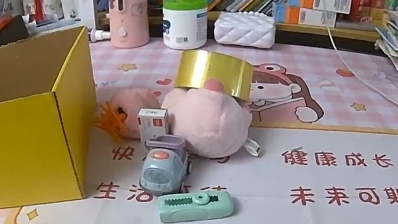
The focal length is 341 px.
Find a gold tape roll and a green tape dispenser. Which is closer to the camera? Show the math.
Gold tape roll: at (213, 74), depth ≈ 35.9 cm
Green tape dispenser: at (195, 207), depth ≈ 30.1 cm
Depths: 30.1 < 35.9
Closer: green tape dispenser
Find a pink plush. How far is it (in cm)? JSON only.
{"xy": [207, 123], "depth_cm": 34.1}
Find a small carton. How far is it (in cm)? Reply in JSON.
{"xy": [153, 123], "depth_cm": 35.3}
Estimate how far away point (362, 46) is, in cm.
76.3
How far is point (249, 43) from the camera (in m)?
0.679
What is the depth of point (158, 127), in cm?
35.5
